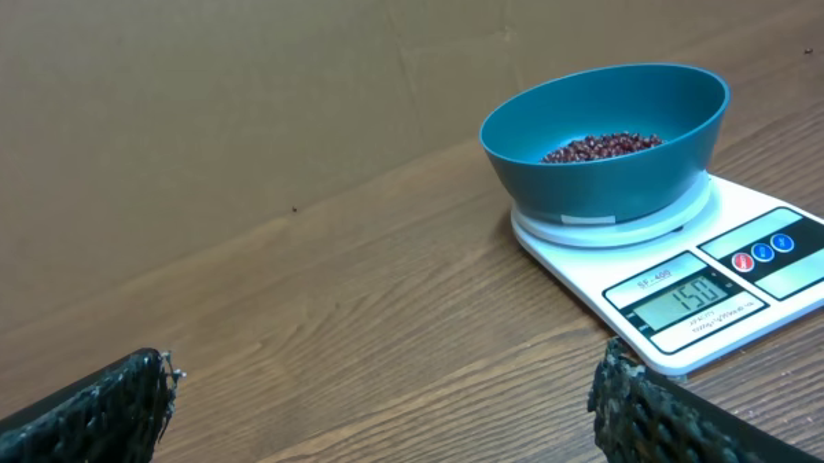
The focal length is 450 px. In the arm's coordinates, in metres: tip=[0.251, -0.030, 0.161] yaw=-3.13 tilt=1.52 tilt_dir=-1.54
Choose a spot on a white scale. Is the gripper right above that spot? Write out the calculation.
White scale: pixel (694, 278)
Going straight down, the gripper lands: below the image
Offset right in the image ≈ 0.152 m
Offset up in the image ≈ 0.156 m
Image right, in the arm's axes = (cos(yaw), sin(yaw)) = (cos(-3.13), sin(-3.13)) = (-1.000, -0.012)
Image up, in the arm's axes = (-sin(yaw), cos(yaw)) = (0.012, -1.000)
Move = offset right × image right + offset up × image up = 0.152 × (-1.000, -0.012) + 0.156 × (0.012, -1.000) = (-0.150, -0.158) m
Target = tip + move = (0.251, -0.030) + (-0.150, -0.158) = (0.101, -0.188) m
Distance to move = √((-0.150)² + (-0.158)²) = 0.218 m
Lined up (within 0.02 m)? 0.218 ≥ 0.02, so no
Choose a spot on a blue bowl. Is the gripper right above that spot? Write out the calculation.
Blue bowl: pixel (604, 139)
Going straight down, the gripper lands: below the image
Offset right in the image ≈ 0.162 m
Offset up in the image ≈ 0.303 m
Image right, in the arm's axes = (cos(yaw), sin(yaw)) = (cos(-3.13), sin(-3.13)) = (-1.000, -0.012)
Image up, in the arm's axes = (-sin(yaw), cos(yaw)) = (0.012, -1.000)
Move = offset right × image right + offset up × image up = 0.162 × (-1.000, -0.012) + 0.303 × (0.012, -1.000) = (-0.158, -0.305) m
Target = tip + move = (0.251, -0.030) + (-0.158, -0.305) = (0.093, -0.335) m
Distance to move = √((-0.158)² + (-0.305)²) = 0.343 m
Lined up (within 0.02 m)? 0.343 ≥ 0.02, so no
